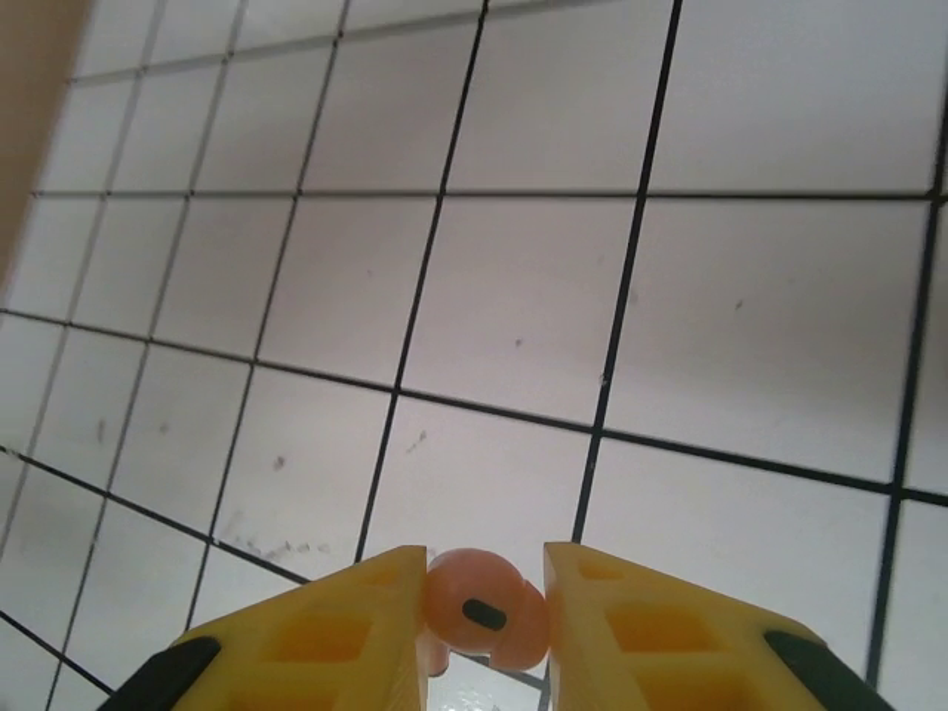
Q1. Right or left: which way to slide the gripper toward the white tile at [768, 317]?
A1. right

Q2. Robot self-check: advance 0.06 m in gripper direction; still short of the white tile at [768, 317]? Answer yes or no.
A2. Yes.

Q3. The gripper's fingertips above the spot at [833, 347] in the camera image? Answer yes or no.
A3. No.

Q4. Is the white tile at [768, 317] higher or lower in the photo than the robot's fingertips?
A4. Higher.

